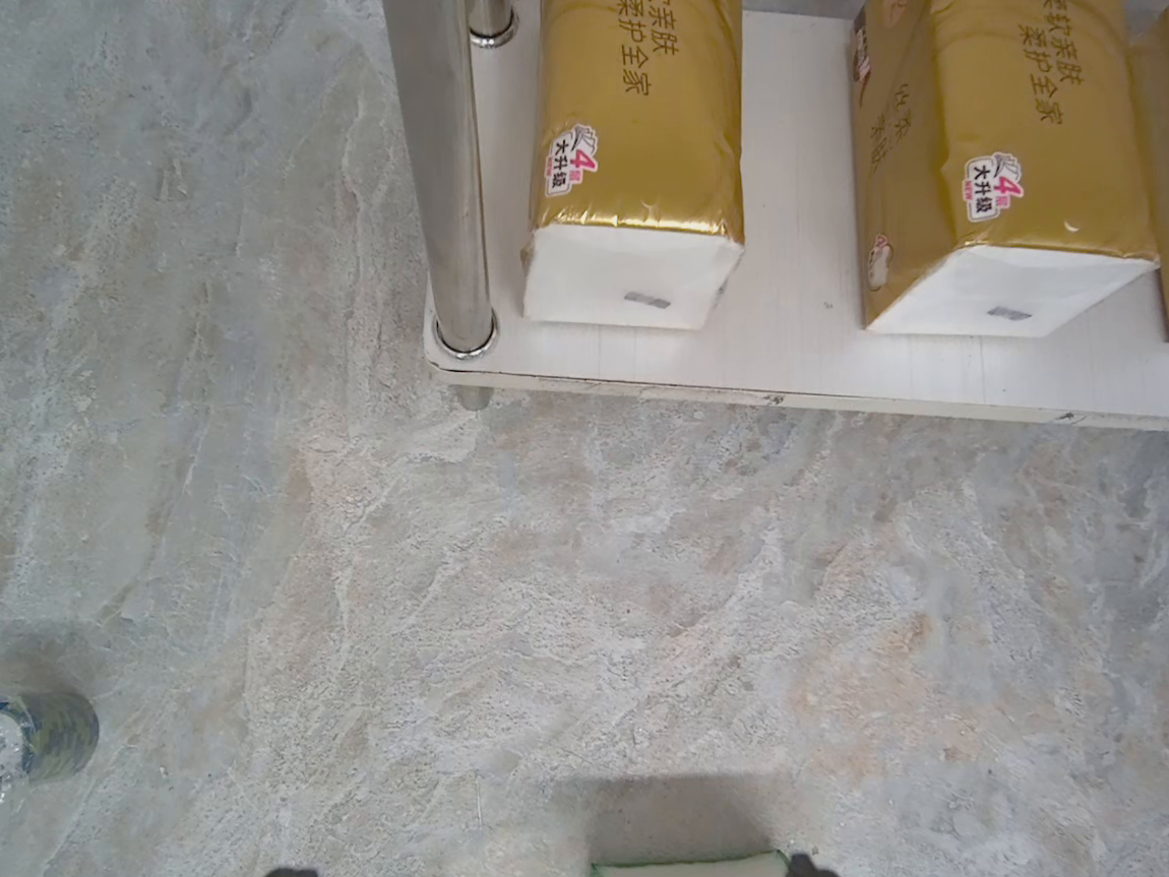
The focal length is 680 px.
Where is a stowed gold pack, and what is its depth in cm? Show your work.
Location: (633, 250)
Edges: (541, 96), (740, 108)
Size in the image = √((740 − 541)² + (108 − 96)²) = 199 px
Real size ≈ 7.5 cm
Distance from the camera = focal length × real size / size in the image = 680 × 7.5 / 199 = 25.6 cm
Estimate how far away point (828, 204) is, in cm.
33.2
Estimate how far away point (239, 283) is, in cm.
38.0
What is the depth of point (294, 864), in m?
0.33
